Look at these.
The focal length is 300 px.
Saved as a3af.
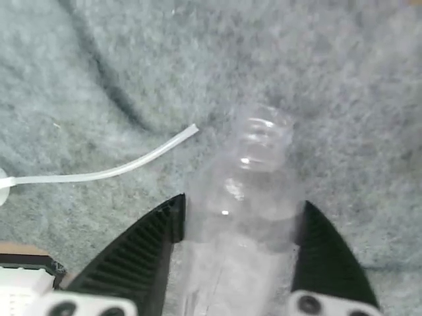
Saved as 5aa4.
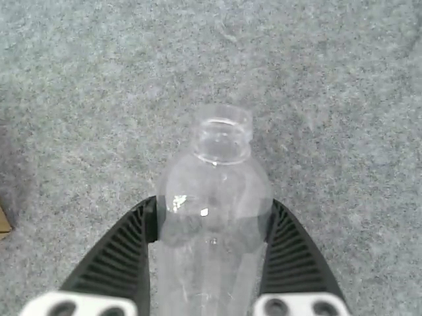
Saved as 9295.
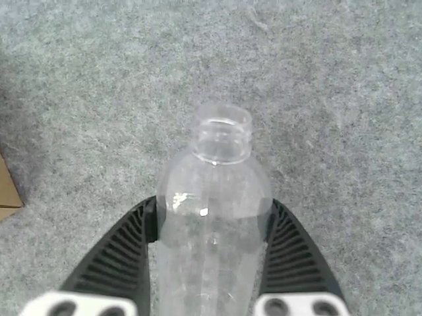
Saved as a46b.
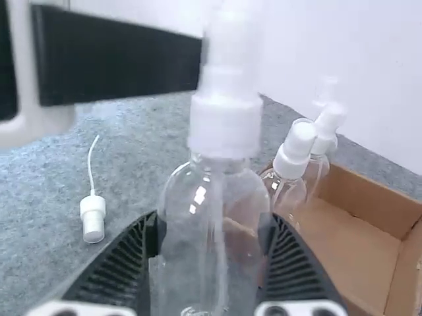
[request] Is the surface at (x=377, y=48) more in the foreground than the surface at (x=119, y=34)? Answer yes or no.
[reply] no
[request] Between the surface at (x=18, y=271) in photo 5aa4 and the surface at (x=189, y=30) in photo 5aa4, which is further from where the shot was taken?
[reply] The surface at (x=189, y=30) in photo 5aa4 lies farther out.
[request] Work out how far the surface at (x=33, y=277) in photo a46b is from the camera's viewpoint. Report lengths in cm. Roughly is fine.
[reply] The depth is 24 centimetres.
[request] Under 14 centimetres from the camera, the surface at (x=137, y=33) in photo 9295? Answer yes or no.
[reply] no
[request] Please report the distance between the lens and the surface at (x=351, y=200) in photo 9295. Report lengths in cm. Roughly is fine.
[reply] Depth: 21 centimetres.
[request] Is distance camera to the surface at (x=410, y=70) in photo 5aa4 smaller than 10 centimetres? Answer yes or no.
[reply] no
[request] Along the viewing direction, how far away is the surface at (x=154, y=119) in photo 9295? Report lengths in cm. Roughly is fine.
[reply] I'd say 23 centimetres.
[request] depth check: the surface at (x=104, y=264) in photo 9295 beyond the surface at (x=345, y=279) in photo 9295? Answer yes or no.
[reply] no
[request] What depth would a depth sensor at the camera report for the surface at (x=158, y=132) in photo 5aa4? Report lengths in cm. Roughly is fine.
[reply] Estimated at 24 centimetres.
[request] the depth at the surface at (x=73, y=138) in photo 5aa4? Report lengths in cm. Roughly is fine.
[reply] Roughly 24 centimetres.
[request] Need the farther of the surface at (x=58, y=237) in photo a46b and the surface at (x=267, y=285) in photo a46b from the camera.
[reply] The surface at (x=58, y=237) in photo a46b sits farther back.
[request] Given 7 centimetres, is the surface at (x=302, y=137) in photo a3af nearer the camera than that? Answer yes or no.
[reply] no
